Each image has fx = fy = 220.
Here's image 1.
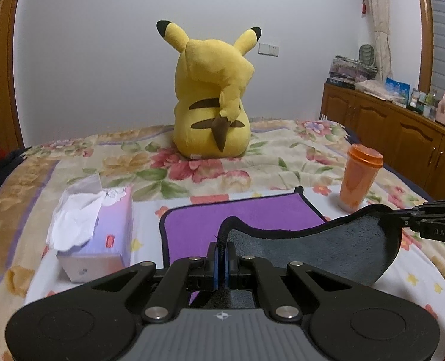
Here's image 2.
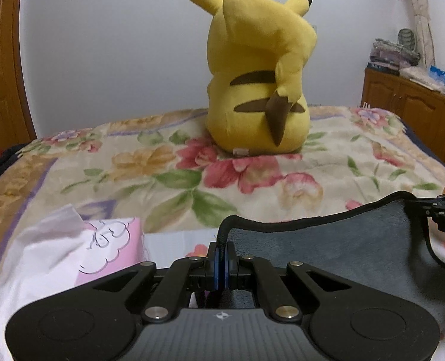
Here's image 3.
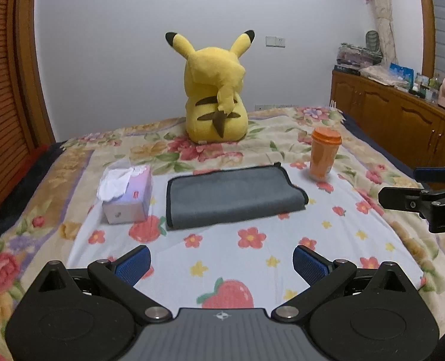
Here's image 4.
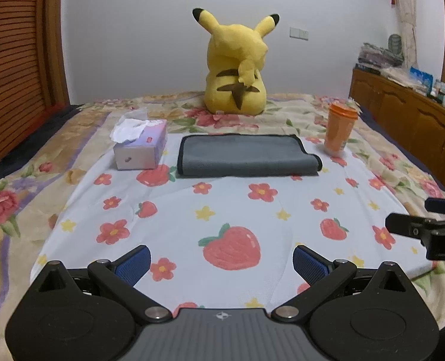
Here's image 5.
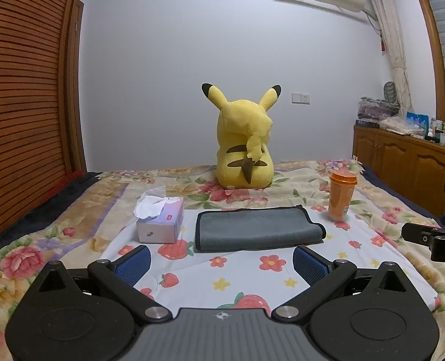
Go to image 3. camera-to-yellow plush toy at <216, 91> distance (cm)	72.9
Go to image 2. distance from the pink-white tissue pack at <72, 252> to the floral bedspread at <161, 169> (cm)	29.2
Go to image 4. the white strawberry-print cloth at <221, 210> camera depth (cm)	34.9
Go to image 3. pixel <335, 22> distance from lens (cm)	142.3
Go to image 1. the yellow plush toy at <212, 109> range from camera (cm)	58.6
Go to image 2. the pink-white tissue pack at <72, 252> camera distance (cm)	13.9
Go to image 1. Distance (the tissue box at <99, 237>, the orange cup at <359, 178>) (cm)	45.6
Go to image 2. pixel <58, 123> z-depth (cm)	121.7
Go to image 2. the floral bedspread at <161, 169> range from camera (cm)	42.0
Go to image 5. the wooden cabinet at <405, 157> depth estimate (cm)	118.4
